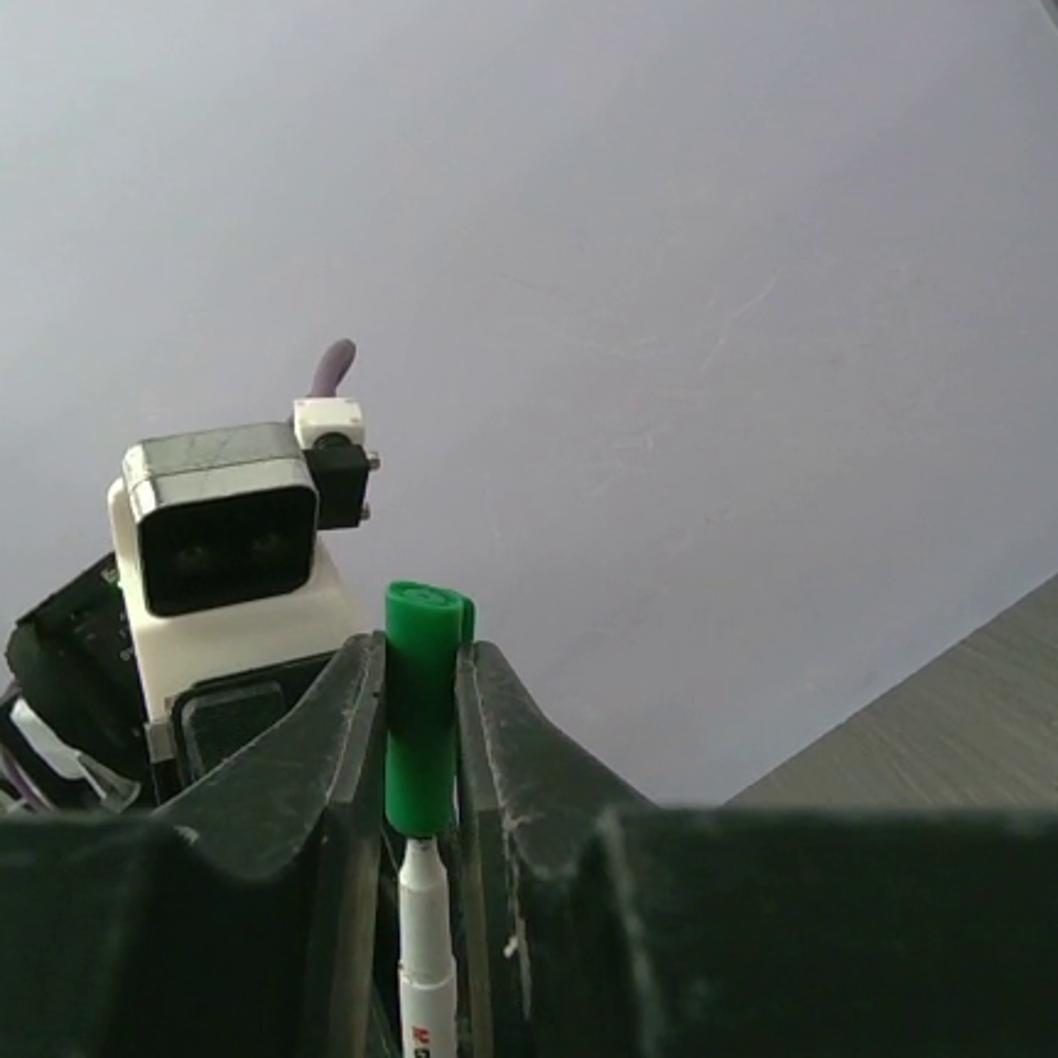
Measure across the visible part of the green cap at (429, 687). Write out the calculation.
True size ≈ 3.9 cm
Opposite edges: (429, 587), (429, 835)
Size in pixels = 835 − 587 = 248 px
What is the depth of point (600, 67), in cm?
71.5
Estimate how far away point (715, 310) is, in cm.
74.6
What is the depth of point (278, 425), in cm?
23.7
